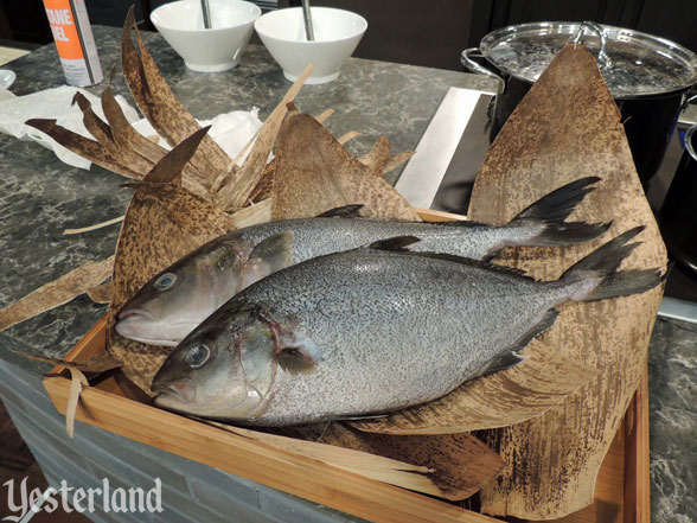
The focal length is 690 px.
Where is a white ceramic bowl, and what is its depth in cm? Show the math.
Location: (315, 51)
Endpoints: (261, 39), (359, 40)
Apparent size = √((359 - 261)² + (40 - 39)²) = 98 px
Physical size ≈ 14.9 cm
Depth = focal length × physical size / apparent size = 690 × 14.9 / 98 = 104.9 cm
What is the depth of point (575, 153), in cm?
59.0
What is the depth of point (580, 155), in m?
0.588
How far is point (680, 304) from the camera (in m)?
0.637
